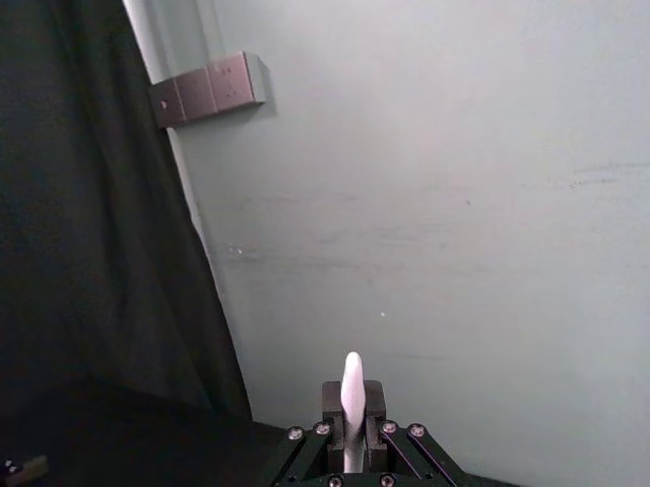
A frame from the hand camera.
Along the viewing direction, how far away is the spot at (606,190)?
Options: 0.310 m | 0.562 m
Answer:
0.562 m
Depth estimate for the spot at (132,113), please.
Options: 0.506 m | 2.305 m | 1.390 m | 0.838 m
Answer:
0.838 m
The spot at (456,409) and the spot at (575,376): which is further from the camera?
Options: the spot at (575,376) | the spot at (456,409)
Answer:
the spot at (456,409)
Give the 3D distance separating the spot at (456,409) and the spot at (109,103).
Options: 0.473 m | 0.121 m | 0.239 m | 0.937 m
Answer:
0.937 m
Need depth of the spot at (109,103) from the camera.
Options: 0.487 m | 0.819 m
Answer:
0.819 m
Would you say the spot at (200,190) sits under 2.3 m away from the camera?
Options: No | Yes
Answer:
Yes
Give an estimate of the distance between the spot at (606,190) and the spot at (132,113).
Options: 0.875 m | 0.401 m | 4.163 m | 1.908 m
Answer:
0.875 m
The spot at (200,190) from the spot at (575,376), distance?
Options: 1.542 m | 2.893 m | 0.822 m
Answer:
0.822 m
